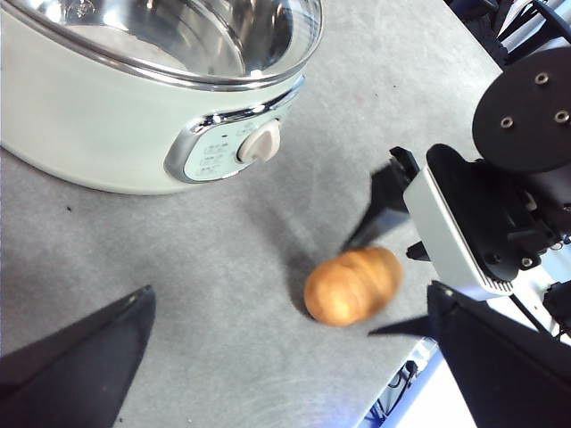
1. width of the tan potato more than 90 millimeters?
A) No B) Yes
A
2. In this photo, which way must the tan potato travel vertically to reach the lid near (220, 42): up or down?
A) down B) up
B
3. The lid doesn't move. Which way, right or left, does the tan potato need to travel in the image to reach it?
A) left B) right
A
